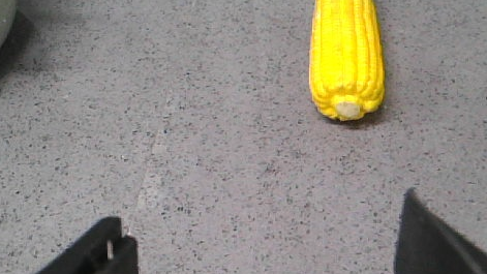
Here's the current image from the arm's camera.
Depth-wise, along the approach, the corn lies in front of the fingers by 9 inches.
Seen from the wrist camera, the corn is offset from the fingertips by 2 inches right.
